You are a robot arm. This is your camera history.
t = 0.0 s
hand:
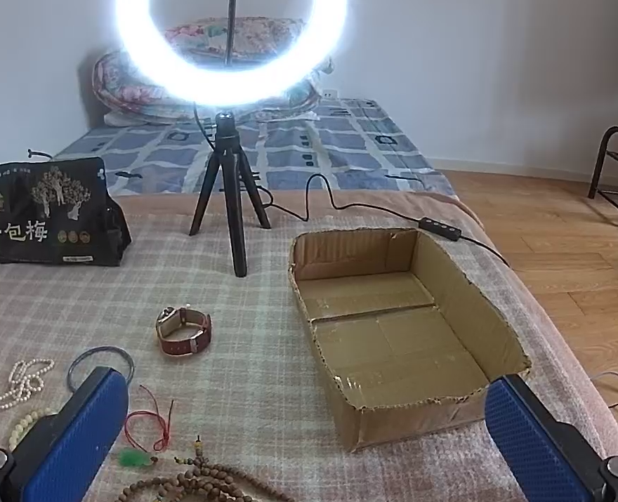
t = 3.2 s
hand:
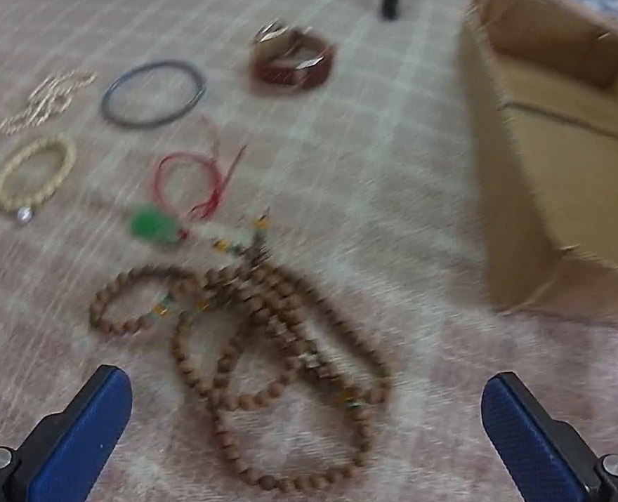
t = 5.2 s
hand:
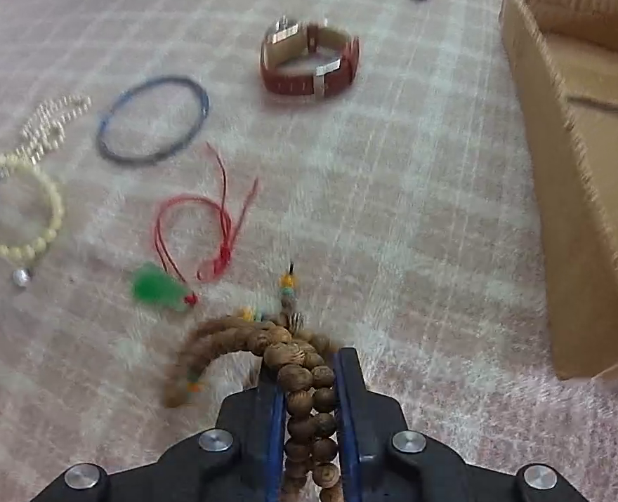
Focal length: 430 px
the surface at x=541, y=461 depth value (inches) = 5.4
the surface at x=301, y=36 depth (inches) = 9.7
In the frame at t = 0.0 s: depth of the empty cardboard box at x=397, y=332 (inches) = 17.7
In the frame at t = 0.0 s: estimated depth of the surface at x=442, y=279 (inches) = 18.8
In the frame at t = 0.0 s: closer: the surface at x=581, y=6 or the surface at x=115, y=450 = surface at x=115, y=450
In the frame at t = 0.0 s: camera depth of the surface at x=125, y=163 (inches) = 37.2
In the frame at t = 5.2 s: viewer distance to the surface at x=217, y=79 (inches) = 9.8
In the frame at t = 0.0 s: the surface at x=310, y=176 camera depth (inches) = 35.3
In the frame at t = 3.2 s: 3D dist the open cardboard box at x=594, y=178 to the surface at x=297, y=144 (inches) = 8.0
